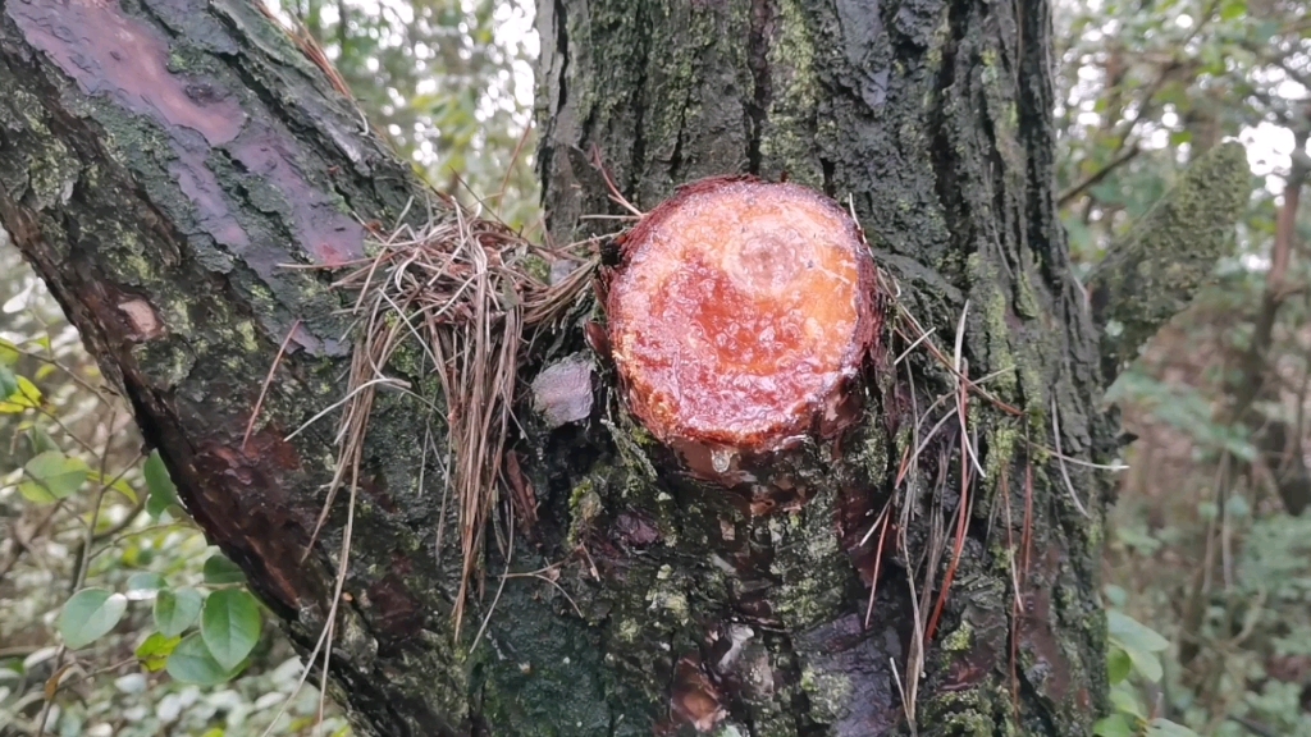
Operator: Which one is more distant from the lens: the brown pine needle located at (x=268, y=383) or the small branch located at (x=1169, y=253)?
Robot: The small branch
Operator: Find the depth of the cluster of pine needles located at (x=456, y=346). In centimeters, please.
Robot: Roughly 33.4 centimeters
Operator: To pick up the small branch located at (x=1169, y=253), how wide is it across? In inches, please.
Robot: Roughly 1.6 inches
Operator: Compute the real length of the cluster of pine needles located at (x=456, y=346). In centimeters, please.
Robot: Roughly 15.0 centimeters
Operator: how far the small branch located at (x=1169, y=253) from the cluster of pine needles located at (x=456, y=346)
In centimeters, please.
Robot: Roughly 30.6 centimeters
